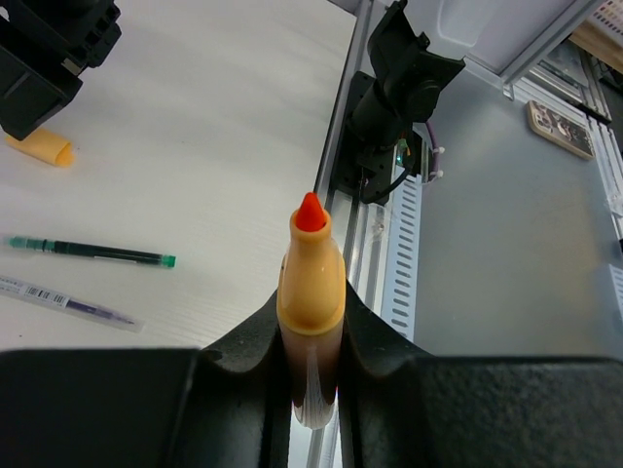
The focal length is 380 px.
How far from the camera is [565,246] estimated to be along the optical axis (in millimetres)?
548

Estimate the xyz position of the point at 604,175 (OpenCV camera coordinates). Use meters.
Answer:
(0.527, -0.110, 0.689)

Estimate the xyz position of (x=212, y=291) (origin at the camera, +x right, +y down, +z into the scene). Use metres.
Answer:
(-0.087, 0.046, 0.317)

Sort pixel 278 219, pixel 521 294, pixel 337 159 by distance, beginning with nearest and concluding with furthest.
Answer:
pixel 278 219
pixel 337 159
pixel 521 294

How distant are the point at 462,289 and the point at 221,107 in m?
0.332

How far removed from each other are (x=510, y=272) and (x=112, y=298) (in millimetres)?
439

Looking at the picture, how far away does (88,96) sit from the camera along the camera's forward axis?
1.139 feet

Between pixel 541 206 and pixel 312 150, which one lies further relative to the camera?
pixel 541 206

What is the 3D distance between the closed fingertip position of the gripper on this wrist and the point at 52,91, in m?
0.214

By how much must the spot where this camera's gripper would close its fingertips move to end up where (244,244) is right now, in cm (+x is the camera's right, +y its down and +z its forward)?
(-6.4, -1.1, 19.7)

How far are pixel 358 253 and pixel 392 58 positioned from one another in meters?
0.189

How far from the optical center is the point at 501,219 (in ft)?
1.683

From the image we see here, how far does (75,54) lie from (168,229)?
14.3 centimetres

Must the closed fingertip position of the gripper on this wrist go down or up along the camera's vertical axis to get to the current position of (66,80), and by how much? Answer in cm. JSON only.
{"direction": "up", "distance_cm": 11.7}

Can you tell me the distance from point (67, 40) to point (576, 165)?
74.8 centimetres

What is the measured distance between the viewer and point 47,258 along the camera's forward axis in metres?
0.277

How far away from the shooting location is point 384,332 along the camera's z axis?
9.0 centimetres

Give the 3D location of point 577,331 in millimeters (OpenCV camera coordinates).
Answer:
(330, 121, 478)

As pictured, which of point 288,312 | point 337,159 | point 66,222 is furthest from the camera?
point 337,159

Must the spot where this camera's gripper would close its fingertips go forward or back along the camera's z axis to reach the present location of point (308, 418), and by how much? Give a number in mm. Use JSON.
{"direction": "back", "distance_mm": 36}

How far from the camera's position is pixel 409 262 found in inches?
16.30

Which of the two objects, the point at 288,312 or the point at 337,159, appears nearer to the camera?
the point at 288,312

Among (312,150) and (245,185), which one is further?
(312,150)

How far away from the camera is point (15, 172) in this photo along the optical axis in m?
0.294

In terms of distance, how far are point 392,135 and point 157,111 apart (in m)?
0.247

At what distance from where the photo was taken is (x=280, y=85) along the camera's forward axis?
0.456 meters

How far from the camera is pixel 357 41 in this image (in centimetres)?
55.8
